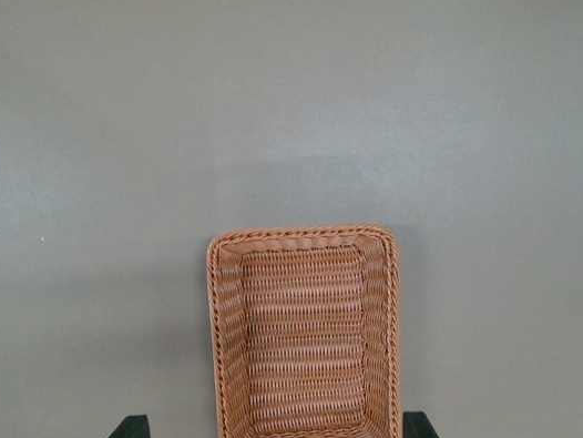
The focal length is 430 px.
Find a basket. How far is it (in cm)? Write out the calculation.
Position in the image: (304, 298)
Edge pixels: (214, 355), (397, 346)
Apparent span = √((397 - 214)² + (355 - 346)²) = 183 px
Real span ≈ 24.0 cm
Distance from the camera = focal length × real span / apparent span = 430 × 24.0 / 183 = 56.4 cm
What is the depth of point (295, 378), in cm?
62.5
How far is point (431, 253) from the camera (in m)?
0.608
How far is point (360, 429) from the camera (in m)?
0.633
